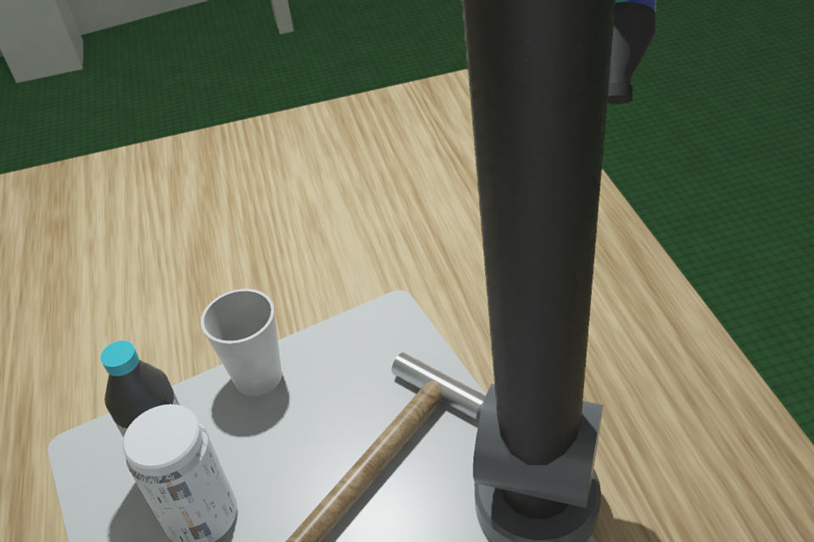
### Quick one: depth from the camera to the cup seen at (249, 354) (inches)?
The cup seen at (249, 354) has a depth from the camera of 33 inches.

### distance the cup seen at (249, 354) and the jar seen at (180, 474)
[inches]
The distance from the cup seen at (249, 354) to the jar seen at (180, 474) is 7 inches.

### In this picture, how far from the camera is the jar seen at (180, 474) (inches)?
Relative to the camera, the jar seen at (180, 474) sits at a depth of 28 inches.

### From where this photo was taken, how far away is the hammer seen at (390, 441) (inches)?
The hammer seen at (390, 441) appears at a camera distance of 32 inches.

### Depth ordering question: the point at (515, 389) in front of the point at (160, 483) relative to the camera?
Yep

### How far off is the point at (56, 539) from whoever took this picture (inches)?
From the lens, the point at (56, 539) is about 32 inches away.

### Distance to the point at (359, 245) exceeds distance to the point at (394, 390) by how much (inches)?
Compared with the point at (394, 390), the point at (359, 245) is farther from the lens by 7 inches.

